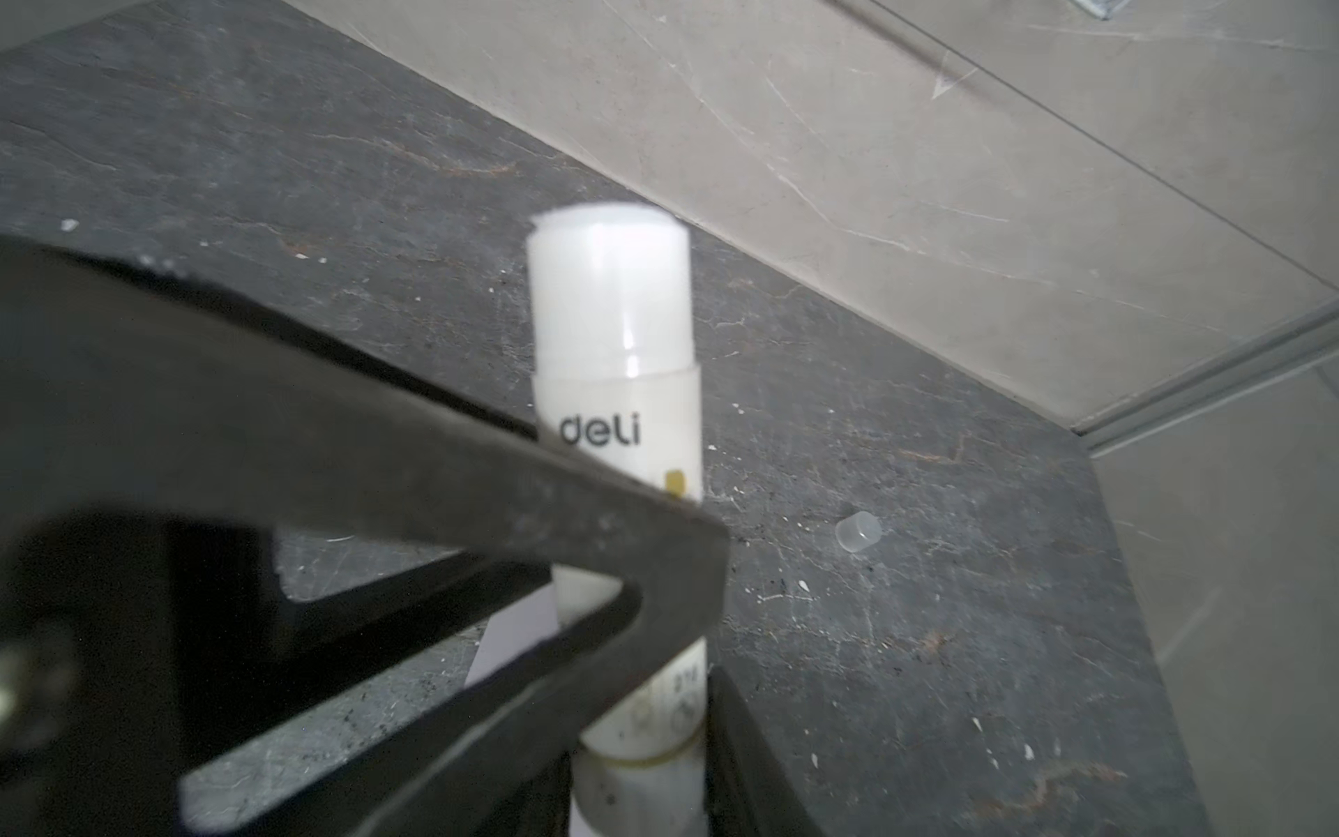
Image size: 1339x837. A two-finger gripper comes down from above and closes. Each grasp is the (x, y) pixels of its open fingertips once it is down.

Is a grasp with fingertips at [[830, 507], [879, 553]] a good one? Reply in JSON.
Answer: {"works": true}

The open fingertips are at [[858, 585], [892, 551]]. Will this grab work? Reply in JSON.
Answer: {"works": false, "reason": "misses"}

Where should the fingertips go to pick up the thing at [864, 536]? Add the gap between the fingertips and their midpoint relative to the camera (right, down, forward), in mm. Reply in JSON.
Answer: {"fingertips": [[823, 499], [882, 573]], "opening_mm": 70, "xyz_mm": [178, 91, 393]}

